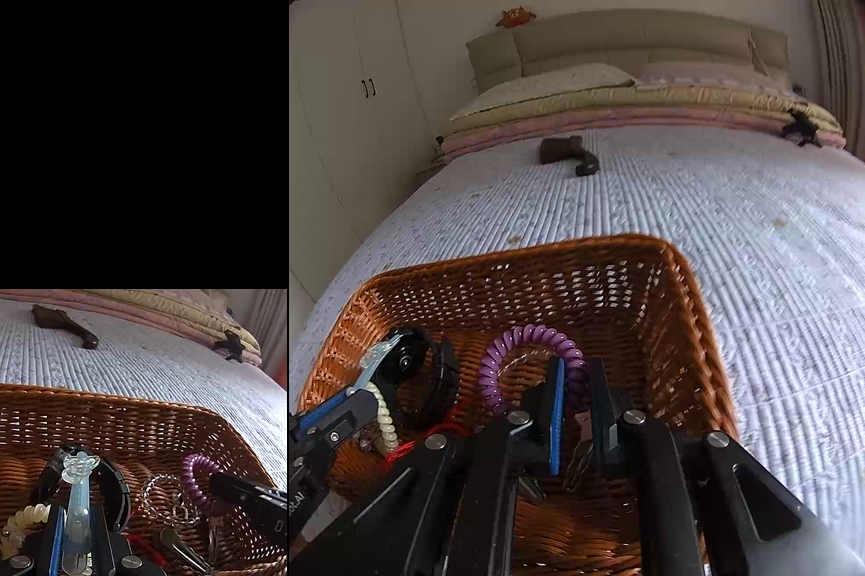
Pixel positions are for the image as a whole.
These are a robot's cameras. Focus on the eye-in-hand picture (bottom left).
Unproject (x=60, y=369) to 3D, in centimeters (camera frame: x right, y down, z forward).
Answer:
(-13.0, -10.4, 38.3)

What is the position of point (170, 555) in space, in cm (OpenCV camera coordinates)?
(2.4, 8.9, 17.1)

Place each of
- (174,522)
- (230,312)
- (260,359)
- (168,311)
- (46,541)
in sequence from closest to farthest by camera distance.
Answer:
1. (46,541)
2. (174,522)
3. (168,311)
4. (260,359)
5. (230,312)

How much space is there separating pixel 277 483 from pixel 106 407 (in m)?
0.312

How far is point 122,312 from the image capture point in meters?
0.962

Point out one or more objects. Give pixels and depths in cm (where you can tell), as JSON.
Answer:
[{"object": "pale blue clip", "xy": [78, 518], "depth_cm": 11.2}, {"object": "beaded chain", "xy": [159, 493]}, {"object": "cream coil bracelet", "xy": [28, 516]}, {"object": "black headband", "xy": [116, 481], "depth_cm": 16.8}]

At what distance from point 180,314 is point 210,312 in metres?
0.207

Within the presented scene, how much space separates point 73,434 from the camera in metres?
0.215

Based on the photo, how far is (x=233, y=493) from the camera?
174 mm

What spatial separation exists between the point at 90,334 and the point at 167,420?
38.7 centimetres

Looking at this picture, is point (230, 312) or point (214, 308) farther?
point (230, 312)

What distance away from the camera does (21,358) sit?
1.203ft

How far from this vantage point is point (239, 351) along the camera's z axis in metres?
1.152

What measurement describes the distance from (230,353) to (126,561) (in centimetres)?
128.5

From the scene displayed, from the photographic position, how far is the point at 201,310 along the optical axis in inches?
44.81

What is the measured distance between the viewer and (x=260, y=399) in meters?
0.777

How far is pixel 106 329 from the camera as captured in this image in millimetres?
710

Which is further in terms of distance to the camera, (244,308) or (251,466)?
(244,308)
